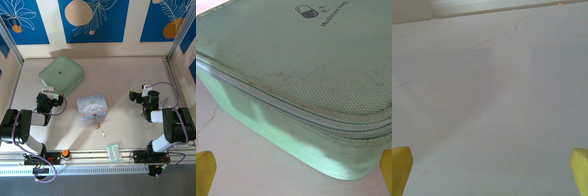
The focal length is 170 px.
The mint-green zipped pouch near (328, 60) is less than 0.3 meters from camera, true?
Yes.

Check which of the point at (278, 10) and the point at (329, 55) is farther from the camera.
My answer is the point at (278, 10).

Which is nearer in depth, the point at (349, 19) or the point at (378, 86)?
The point at (378, 86) is the nearer one.

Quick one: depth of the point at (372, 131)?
About 0.082 meters.

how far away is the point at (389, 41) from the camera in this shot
0.123 meters from the camera.

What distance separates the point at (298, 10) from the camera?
0.185 meters or so.

